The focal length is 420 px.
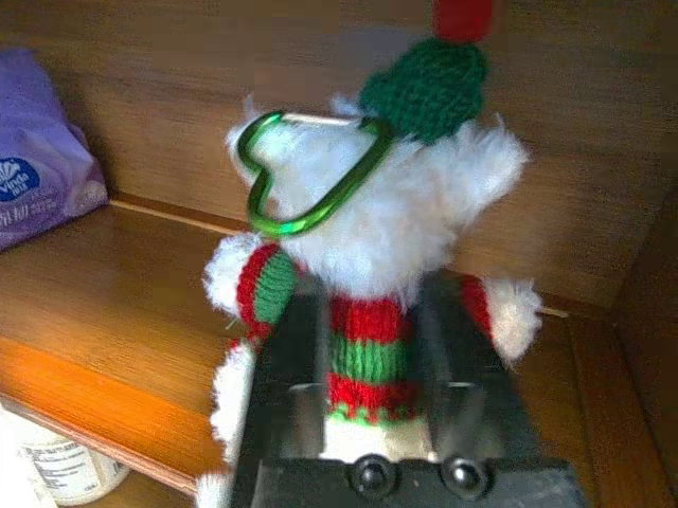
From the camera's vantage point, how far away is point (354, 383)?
0.10 m

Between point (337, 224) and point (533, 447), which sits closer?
point (533, 447)

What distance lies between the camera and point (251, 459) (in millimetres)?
63

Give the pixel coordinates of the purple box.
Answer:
(42,159)

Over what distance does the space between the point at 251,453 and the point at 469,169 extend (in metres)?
0.07

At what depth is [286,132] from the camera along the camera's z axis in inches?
4.22

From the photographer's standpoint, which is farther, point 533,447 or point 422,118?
point 422,118

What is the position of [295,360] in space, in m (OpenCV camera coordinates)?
(-0.007, 0.020, 0.078)

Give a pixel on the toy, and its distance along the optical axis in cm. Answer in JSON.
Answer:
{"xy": [381, 243], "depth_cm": 9.7}

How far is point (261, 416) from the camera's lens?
68mm

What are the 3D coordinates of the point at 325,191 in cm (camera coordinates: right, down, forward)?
(-0.2, -1.5, 9.8)

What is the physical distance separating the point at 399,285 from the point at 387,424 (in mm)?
33

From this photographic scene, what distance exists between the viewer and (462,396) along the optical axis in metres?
0.07

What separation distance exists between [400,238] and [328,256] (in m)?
0.02

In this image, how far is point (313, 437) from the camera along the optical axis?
0.257ft

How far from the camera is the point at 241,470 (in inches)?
2.40

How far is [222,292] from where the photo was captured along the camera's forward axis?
116mm

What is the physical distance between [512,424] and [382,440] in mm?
39

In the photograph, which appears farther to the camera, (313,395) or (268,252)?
(268,252)
